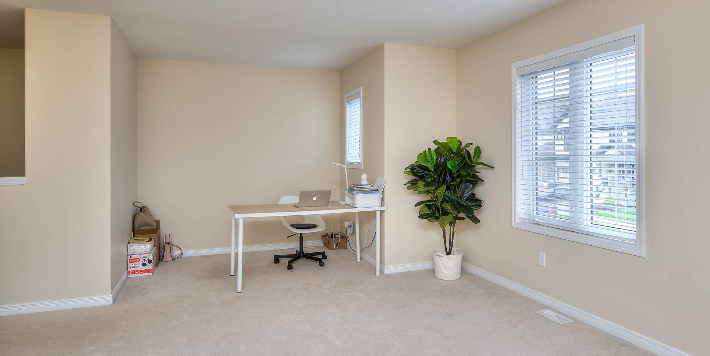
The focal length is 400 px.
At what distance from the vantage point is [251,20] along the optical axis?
3650mm

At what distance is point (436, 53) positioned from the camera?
15.1ft

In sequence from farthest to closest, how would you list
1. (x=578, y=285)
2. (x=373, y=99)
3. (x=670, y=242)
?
(x=373, y=99), (x=578, y=285), (x=670, y=242)

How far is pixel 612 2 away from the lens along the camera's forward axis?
2885 mm

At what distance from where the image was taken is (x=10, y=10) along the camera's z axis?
11.0 feet

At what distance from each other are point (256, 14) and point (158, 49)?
1802mm

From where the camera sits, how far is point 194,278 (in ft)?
14.0

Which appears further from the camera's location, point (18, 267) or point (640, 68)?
point (18, 267)

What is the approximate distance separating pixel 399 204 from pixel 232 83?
9.23 feet

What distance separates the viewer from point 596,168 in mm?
3033

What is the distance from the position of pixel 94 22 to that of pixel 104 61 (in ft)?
1.11

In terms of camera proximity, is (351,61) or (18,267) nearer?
(18,267)

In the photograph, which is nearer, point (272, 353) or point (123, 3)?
point (272, 353)

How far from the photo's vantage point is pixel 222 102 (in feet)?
17.7

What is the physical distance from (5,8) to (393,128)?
3.60 metres

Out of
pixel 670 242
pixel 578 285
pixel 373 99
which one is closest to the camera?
pixel 670 242

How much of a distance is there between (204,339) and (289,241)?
2.96 m

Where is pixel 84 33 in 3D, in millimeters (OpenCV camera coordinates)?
(-2348, -1252, 3480)

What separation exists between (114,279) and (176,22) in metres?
2.44

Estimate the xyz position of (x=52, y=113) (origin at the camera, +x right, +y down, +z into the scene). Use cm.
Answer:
(-256, -54, 341)

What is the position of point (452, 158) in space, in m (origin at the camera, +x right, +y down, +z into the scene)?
(0.99, -0.19, 4.07)

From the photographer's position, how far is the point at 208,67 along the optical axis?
531cm

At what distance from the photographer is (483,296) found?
3.69 m
